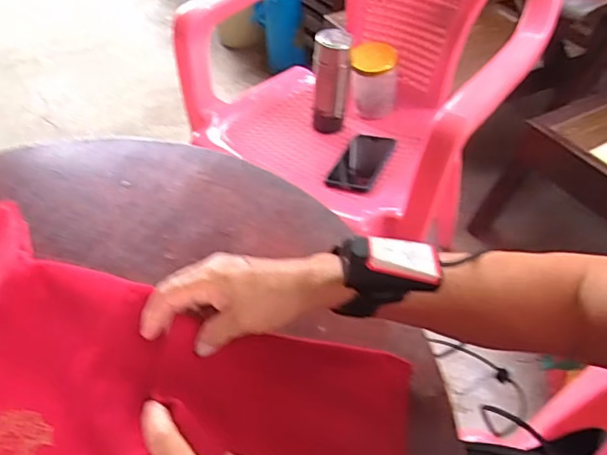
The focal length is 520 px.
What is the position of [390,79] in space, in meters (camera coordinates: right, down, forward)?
(0.152, -0.259, 0.912)

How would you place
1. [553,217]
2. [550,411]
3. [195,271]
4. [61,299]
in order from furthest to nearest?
1. [553,217]
2. [550,411]
3. [61,299]
4. [195,271]

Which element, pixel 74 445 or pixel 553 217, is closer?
pixel 74 445

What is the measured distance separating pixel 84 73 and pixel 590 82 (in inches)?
54.81

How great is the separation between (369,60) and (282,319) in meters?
0.647

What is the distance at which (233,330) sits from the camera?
1.338 ft

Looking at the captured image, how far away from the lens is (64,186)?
641 mm

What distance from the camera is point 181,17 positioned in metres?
0.863

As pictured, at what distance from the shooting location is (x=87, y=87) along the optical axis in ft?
5.145

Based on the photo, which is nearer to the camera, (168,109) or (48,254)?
(48,254)

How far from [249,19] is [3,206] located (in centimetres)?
113.2

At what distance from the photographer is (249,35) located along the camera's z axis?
5.264 feet

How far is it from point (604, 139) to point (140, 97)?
1.230m

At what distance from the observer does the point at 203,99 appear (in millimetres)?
929

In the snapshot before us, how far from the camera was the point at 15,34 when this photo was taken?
1.711 m

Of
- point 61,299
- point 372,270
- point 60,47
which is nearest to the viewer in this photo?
point 372,270

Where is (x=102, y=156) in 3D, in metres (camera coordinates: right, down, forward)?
(-0.266, -0.095, 0.679)

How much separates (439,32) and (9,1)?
1615 millimetres

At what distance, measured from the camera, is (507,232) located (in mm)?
1203

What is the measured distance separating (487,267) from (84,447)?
0.351 metres

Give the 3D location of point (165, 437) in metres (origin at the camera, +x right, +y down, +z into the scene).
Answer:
(-0.091, 0.137, 0.347)

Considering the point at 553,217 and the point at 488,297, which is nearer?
the point at 488,297

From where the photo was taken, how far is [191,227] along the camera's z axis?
59.2cm
